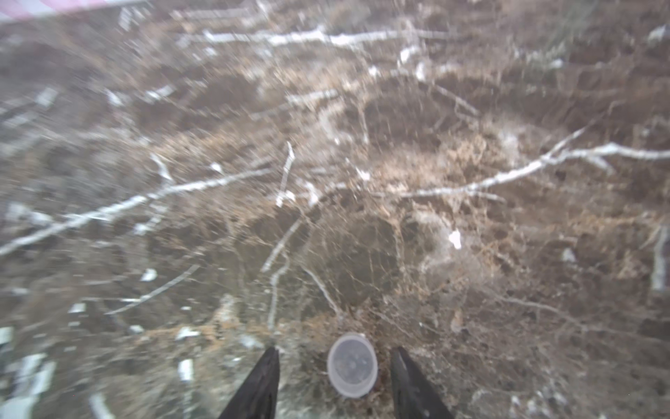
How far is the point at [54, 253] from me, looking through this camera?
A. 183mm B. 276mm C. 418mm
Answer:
A
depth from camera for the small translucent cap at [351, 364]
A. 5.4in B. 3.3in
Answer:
A
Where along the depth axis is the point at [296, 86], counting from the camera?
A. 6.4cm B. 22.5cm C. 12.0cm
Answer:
B
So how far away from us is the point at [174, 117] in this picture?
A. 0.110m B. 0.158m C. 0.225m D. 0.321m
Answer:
C
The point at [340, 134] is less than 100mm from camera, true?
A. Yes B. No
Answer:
B
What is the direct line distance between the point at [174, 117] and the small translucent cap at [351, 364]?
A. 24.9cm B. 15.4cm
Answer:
A
